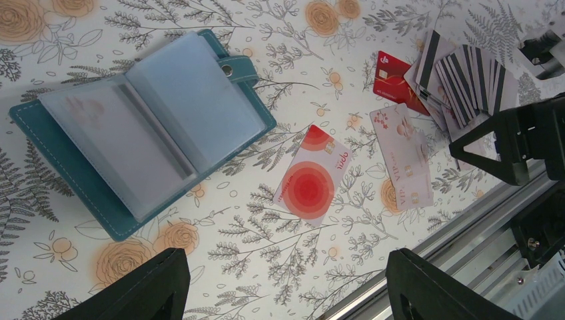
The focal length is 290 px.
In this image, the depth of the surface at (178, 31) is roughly 24.5 cm.
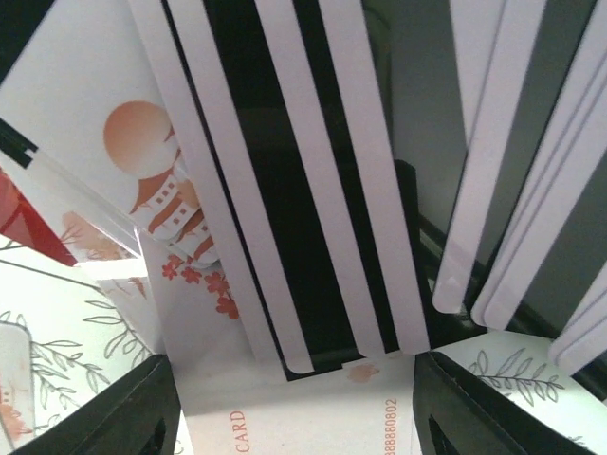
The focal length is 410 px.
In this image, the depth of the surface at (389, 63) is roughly 6.4 cm.
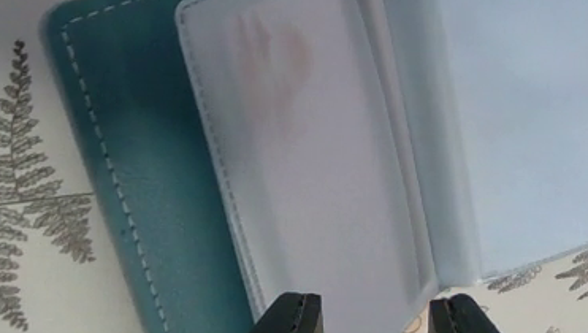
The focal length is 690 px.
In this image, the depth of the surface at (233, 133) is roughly 12.1 cm.
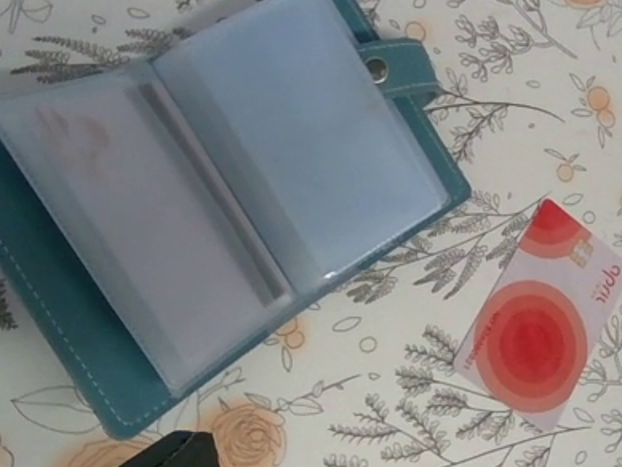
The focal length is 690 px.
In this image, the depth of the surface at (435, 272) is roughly 27.2 cm.
